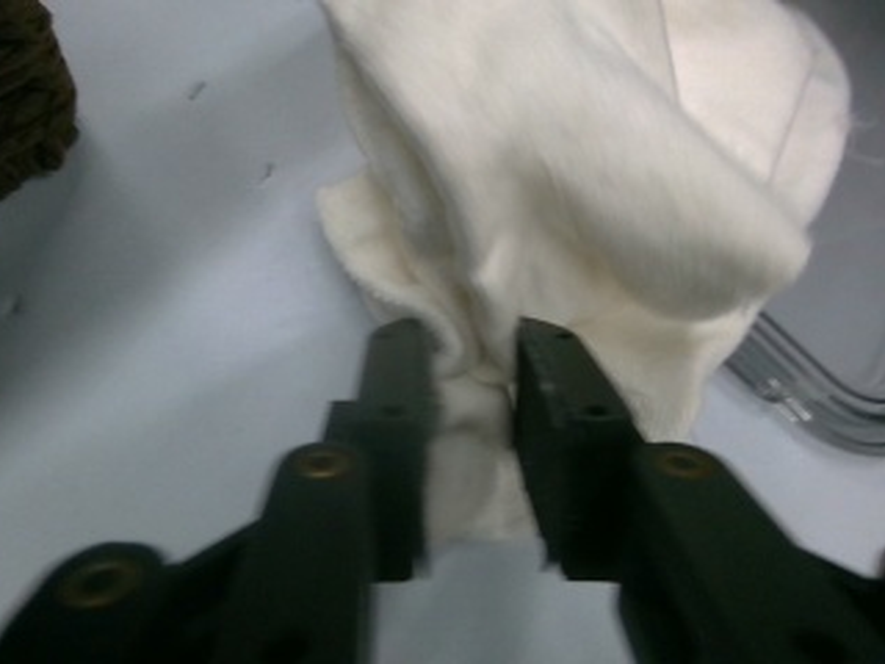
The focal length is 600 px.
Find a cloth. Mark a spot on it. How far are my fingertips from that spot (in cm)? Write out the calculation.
Where the fingertips would meet: at (467, 366), depth ≈ 11.2 cm
Cloth: at (573, 195), depth ≈ 8.9 cm
Forward = object depth - fingertip depth = 8.9 - 11.2 = -2.3 cm
Right of the fingertips ≈ 1.4 cm
Down from the fingertips ≈ -2.7 cm
Distance = √(forward² + right² + down²) = √((-2.3)² + 1.4² + (-2.7)²) = 3.8 cm
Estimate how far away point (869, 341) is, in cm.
14.6
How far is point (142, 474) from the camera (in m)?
0.10
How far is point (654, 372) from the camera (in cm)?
9.5
